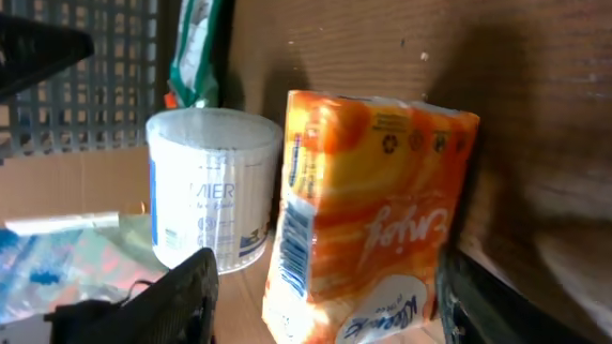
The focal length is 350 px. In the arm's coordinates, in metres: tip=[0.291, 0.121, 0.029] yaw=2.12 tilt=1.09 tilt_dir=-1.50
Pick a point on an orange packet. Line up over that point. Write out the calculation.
Orange packet: pixel (379, 150)
Spot straight below the gripper: (319, 277)
Offset right in the picture: about 0.017 m
Offset up in the picture: about 0.035 m
Picture right, in the arm's axes = (cos(yaw), sin(yaw)) = (cos(2.12), sin(2.12)) = (-0.522, 0.853)
Picture up, in the arm's axes = (-sin(yaw), cos(yaw)) = (-0.853, -0.522)
Move = offset right * picture right + offset up * picture up = 0.017 * (-0.522, 0.853) + 0.035 * (-0.853, -0.522) = (-0.039, -0.004) m
Goal = tip + move = (0.291, 0.121) + (-0.039, -0.004) = (0.252, 0.117) m
Distance to move = sqrt((-0.039)^2 + (-0.004)^2) = 0.039 m
Lined up before the move (within 0.02 m)? 0.039 >= 0.02, so no
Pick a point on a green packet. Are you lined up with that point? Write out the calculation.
Green packet: pixel (193, 83)
Spot straight below the gripper: (319, 277)
Offset right in the picture: about -0.274 m
Offset up in the picture: about 0.097 m
Picture right, in the arm's axes = (cos(yaw), sin(yaw)) = (cos(2.12), sin(2.12)) = (-0.522, 0.853)
Picture up, in the arm's axes = (-sin(yaw), cos(yaw)) = (-0.853, -0.522)
Move = offset right * picture right + offset up * picture up = -0.274 * (-0.522, 0.853) + 0.097 * (-0.853, -0.522) = (0.060, -0.284) m
Goal = tip + move = (0.291, 0.121) + (0.060, -0.284) = (0.351, -0.163) m
Distance to move = sqrt(0.060^2 + (-0.284)^2) = 0.290 m
Lined up (within 0.02 m)? 0.290 >= 0.02, so no
